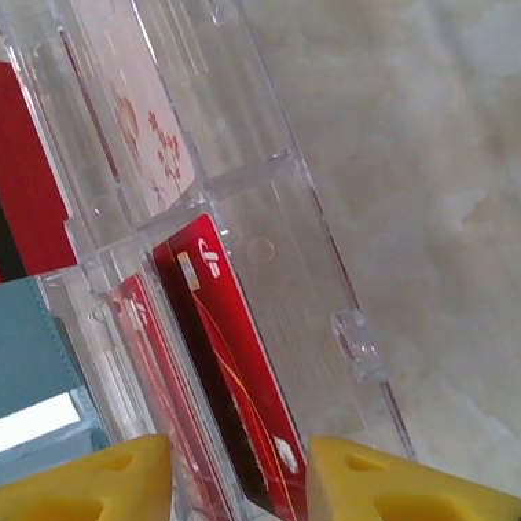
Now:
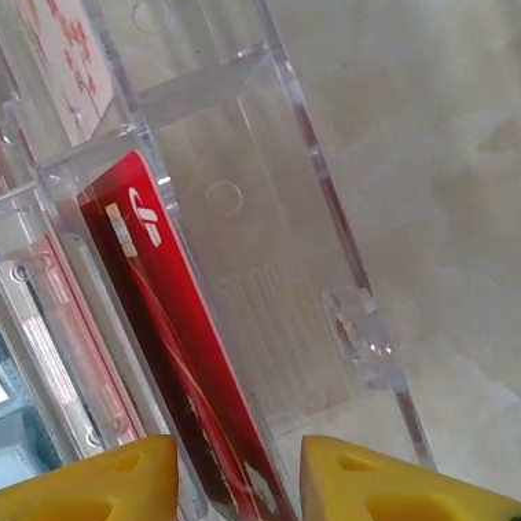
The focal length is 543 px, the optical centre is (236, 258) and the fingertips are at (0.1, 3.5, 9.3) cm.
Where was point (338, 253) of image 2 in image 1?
[339, 285]
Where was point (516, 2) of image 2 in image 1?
[486, 109]
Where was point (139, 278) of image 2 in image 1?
[200, 305]
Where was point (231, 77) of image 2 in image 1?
[267, 169]
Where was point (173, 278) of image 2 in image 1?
[228, 301]
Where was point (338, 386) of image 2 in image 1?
[352, 417]
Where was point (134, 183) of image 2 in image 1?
[202, 235]
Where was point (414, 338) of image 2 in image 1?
[416, 376]
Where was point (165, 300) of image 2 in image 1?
[220, 320]
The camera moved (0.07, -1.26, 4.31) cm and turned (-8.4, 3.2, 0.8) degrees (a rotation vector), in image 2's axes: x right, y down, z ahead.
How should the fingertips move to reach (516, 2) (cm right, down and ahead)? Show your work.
Same point in image 1: (486, 109)
Lens distortion: small
Without the rotation = (486, 109) rotated by (8.4, -3.2, -0.8) degrees = (459, 21)
Parallax in x = 459 - 516 = -57 px
Pixels from centre = 459 - 236 = 223 px
Depth = (focal length * move right - pixels from centre * move ahead) / parallax = (543 * 0.07 - 223 * 4.31) / (-57) = (38.01 - 961.13) / (-57) = -923.12 / (-57) = 16.2 cm
Right of the camera: about 8.5 cm
Down from the camera: about -7.8 cm
From the fingertips = (right, down, depth) - fingertips = (8.5, -7.8, 16.2) - (0.1, 3.5, 9.3) = (8.4, -11.3, 6.9) cm
Would closing now pinch that exact spot? no
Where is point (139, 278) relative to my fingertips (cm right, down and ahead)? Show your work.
Same point in image 1: (200, 305)
Lens distortion: small
Without the rotation = (200, 305) rotated by (8.4, -3.2, -0.8) degrees = (170, 226)
Parallax in y = 226 - 278 = -52 px
Pixels from centre = 226 - 258 = -32 px
Depth = (focal length * move down - pixels from centre * move ahead) / parallax = (543 * (-1.26) - (-32) * 4.31) / (-52) = (-684.18 - (-137.92)) / (-52) = -546.26 / (-52) = 10.5 cm
Right of the camera = (x - centre x) * depth / focal length = (139 - 236) * 10.5 / 543 = -1.9 cm
Down from the camera = (y - centre y) * depth / focal length = (278 - 258) * 10.5 / 543 = 0.4 cm
From the fingertips = (right, down, depth) - fingertips = (-1.9, 0.4, 10.5) - (0.1, 3.5, 9.3) = (-2.0, -3.1, 1.2) cm
Would closing now pinch that exact spot? no
